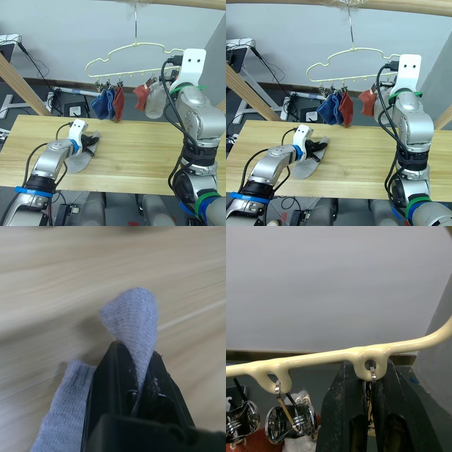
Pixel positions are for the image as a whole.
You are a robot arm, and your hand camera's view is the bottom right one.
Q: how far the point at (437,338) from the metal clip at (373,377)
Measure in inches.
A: around 1.1 inches
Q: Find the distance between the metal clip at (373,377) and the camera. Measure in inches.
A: around 2.9 inches
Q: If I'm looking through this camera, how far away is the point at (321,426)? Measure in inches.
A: around 2.4 inches
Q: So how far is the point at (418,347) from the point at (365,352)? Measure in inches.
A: around 0.8 inches
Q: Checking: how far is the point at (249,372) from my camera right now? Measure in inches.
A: around 3.2 inches
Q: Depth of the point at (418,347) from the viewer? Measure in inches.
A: around 2.8 inches
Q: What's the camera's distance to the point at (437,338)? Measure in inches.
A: around 2.7 inches
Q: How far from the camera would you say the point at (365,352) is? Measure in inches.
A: around 2.8 inches
